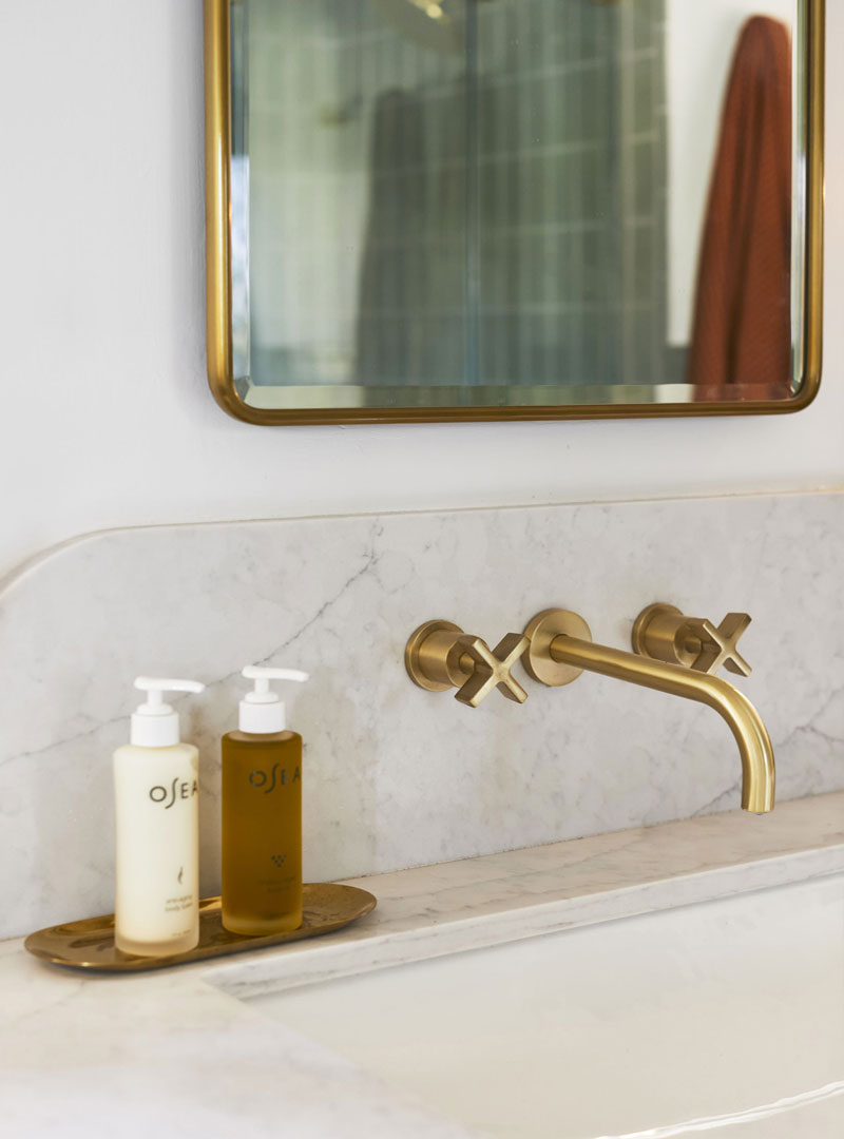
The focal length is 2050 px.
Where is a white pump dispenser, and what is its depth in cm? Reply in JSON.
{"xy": [157, 829], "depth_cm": 124.8}
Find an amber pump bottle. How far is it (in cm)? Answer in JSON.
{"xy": [261, 813], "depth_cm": 128.6}
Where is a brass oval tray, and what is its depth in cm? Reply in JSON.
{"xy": [212, 933], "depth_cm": 129.4}
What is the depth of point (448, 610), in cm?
143.5
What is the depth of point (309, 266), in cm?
136.2
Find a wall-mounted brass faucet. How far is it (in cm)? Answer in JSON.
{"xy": [640, 667], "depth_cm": 133.3}
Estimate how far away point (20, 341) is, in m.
1.293
